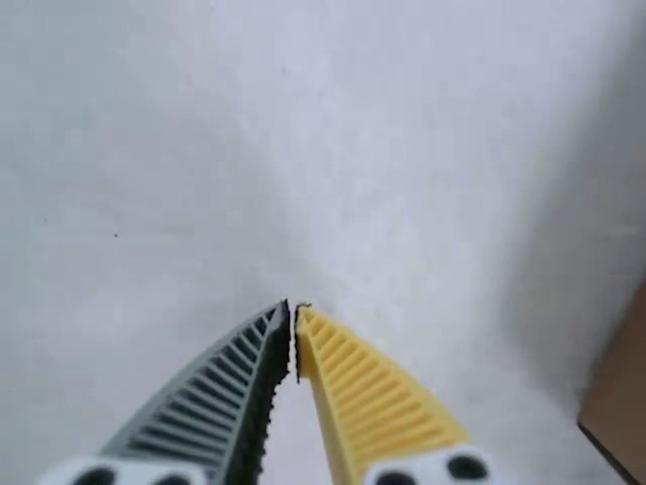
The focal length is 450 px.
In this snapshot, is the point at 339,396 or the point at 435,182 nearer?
the point at 339,396

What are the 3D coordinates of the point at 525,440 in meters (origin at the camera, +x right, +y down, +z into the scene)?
(0.061, 0.059, 0.139)

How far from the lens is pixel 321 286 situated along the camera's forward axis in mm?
131

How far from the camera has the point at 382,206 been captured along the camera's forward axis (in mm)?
126

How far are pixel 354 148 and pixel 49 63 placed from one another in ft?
0.28

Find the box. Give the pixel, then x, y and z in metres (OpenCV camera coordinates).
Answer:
(621, 405), at (0.083, 0.045, 0.127)

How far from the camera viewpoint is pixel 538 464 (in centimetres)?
14.0

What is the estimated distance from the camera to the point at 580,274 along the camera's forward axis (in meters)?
0.13

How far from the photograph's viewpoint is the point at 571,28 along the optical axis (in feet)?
0.39

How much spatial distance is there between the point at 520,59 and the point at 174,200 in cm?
10.0

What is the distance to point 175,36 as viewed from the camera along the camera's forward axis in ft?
0.39

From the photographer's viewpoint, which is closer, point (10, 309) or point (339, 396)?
point (339, 396)

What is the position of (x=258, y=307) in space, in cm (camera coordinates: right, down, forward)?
(-1.9, 1.8, 13.2)

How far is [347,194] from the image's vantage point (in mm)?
126

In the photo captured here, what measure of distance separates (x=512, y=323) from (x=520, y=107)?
2.37 inches

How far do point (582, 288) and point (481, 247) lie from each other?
0.03m

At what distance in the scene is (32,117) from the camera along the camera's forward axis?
12.4cm
